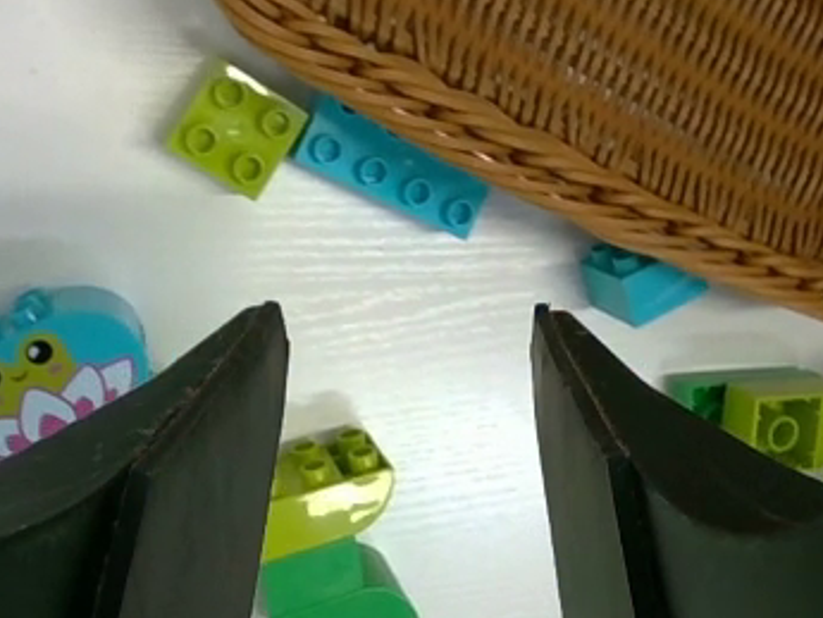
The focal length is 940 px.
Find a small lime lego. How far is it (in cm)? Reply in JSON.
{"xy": [239, 127], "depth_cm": 27.7}
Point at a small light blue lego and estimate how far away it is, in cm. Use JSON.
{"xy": [638, 285], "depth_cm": 31.7}
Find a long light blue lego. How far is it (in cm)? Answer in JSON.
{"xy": [387, 165], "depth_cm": 28.8}
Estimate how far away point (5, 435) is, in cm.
25.7
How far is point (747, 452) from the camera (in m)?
0.088
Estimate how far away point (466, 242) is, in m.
0.328
